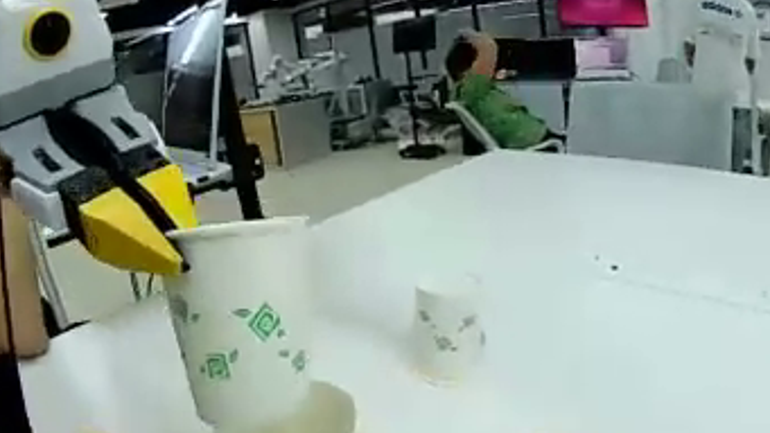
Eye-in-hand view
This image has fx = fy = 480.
Input: Do you know how wide the plain cup @ (x=450, y=339) is? (in metres) Digits only.
Output: 0.057
Input: Give the depth of the plain cup @ (x=450, y=339) relative to the camera. (in metres) Digits only.
Output: 0.372
